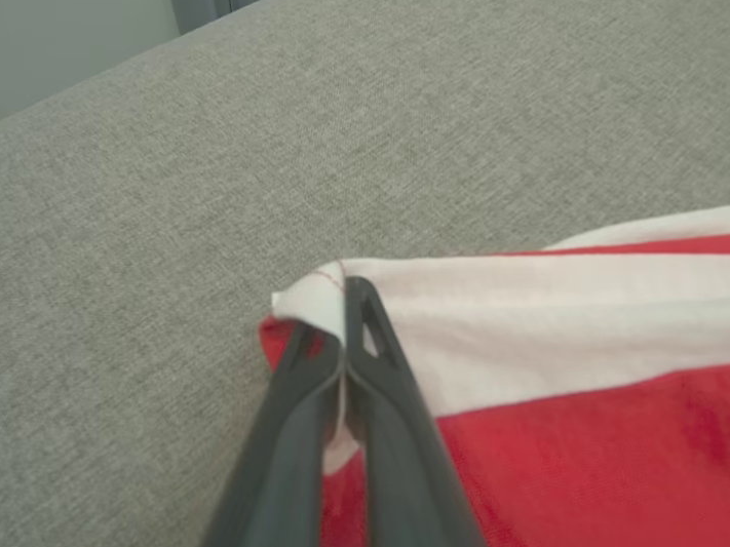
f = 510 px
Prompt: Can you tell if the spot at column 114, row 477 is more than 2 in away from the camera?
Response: yes

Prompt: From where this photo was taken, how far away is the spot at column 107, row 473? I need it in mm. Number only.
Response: 107

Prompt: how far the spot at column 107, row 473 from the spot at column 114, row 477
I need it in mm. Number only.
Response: 2

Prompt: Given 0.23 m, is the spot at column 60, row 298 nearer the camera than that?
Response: yes

